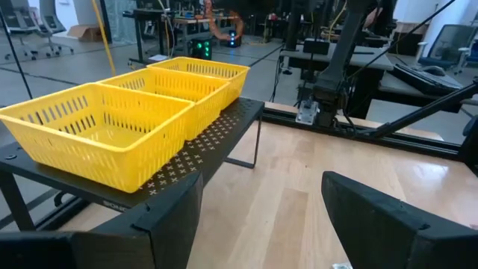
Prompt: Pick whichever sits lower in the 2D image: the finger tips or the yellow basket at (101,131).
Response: the finger tips

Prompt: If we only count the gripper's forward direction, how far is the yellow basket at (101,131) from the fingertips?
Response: 200 millimetres

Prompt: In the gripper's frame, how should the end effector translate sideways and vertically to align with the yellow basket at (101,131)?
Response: left: 192 millimetres, down: 44 millimetres

